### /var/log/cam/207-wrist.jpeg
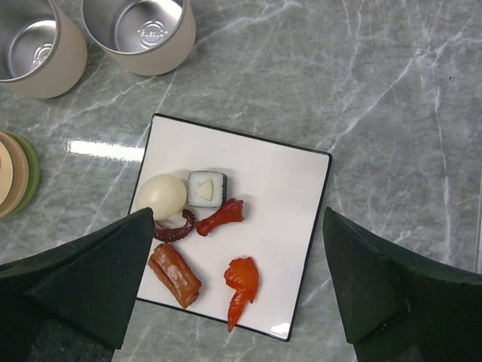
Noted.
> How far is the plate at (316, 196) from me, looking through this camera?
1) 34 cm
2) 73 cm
1) 34 cm
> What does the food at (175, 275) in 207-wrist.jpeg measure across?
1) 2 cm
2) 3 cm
2) 3 cm
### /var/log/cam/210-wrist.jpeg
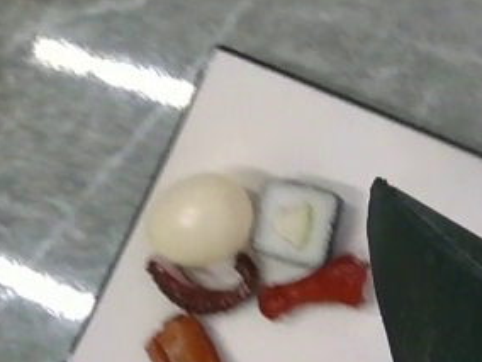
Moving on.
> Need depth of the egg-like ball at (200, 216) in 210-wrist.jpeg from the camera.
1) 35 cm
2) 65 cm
1) 35 cm
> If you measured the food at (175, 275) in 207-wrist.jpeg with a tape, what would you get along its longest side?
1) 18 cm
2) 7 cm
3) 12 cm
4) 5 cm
2) 7 cm
